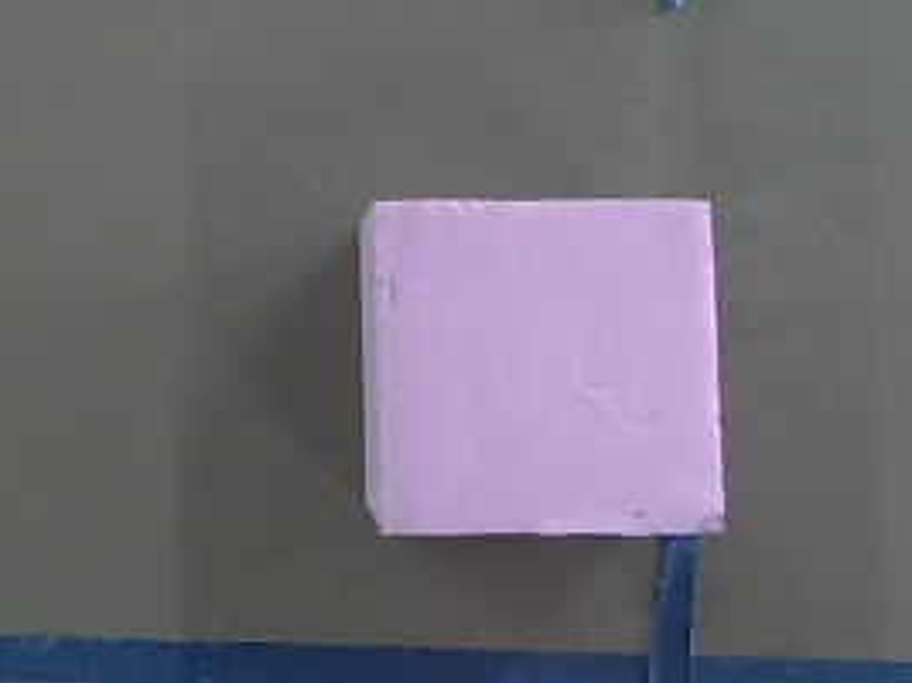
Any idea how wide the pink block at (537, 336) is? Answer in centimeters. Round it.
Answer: 6cm
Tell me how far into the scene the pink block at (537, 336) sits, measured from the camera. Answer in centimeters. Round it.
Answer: 28cm
